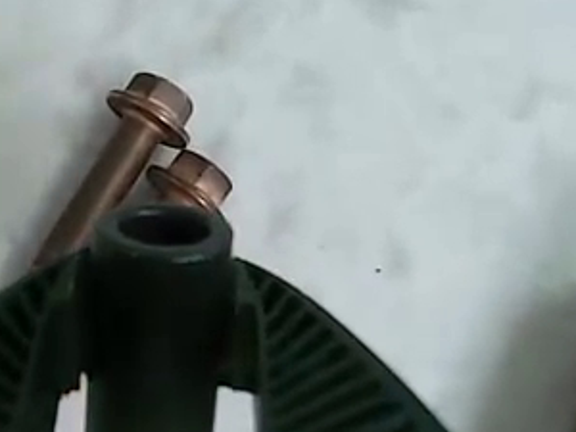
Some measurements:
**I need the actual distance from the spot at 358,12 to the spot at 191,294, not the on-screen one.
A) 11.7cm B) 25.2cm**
A) 11.7cm

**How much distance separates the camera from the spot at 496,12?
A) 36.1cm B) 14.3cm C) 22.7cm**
C) 22.7cm

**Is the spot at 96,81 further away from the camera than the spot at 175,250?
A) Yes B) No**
A) Yes

